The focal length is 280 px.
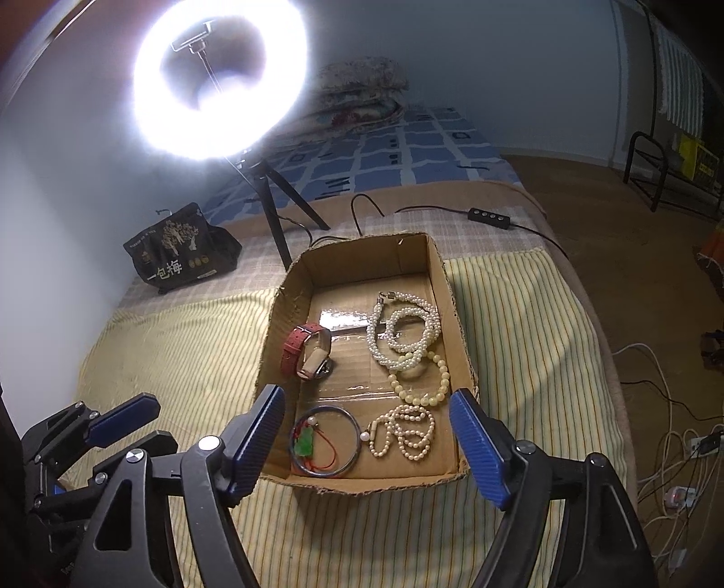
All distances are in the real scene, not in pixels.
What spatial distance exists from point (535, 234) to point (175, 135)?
0.564 m

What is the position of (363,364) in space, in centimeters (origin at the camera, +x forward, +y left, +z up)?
(28.7, 0.0, -5.2)

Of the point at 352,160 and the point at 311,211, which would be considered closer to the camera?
the point at 311,211

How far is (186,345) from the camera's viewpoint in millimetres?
377

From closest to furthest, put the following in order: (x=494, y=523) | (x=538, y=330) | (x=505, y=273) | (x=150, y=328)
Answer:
(x=494, y=523)
(x=538, y=330)
(x=505, y=273)
(x=150, y=328)

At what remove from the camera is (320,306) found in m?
0.348

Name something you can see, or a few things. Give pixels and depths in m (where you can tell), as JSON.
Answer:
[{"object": "inline switch", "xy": [490, 217], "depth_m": 0.385}, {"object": "red-strap watch", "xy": [307, 350]}, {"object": "tripod", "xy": [271, 212], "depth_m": 0.394}, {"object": "cream bead bracelet", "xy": [434, 385]}, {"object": "small pearl strand", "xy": [407, 436]}, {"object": "shallow cardboard box", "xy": [446, 289], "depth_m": 0.255}]

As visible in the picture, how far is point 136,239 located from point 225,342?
32.1 centimetres

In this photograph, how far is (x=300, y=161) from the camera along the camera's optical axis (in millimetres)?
842

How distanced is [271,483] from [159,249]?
1.538 feet

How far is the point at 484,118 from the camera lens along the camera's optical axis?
1.170 m

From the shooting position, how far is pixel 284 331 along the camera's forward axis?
0.292 m

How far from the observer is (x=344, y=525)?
0.628ft

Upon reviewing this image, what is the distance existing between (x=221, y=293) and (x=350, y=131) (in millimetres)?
874

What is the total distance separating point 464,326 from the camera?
0.937 ft

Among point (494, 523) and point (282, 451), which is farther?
point (282, 451)

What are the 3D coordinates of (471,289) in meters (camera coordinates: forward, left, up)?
(0.314, -0.128, 0.030)

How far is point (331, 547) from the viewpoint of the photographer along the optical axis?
179mm
